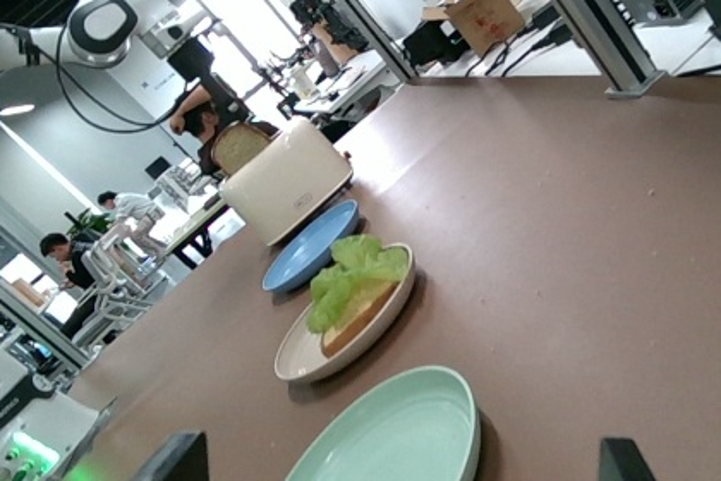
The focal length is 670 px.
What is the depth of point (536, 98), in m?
0.96
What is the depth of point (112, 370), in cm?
146.4
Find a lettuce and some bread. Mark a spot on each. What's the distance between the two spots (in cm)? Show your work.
Lettuce: at (368, 265), depth ≈ 72.6 cm
Bread: at (364, 308), depth ≈ 69.7 cm
Difference across the image ≈ 4.3 cm
Depth difference = 72.6 - 69.7 = 2.9 cm
Straight-line distance = √(difference across the image² + depth difference²) = √(4.3² + 2.9²) = 5.2 cm
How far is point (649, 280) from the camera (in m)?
0.46
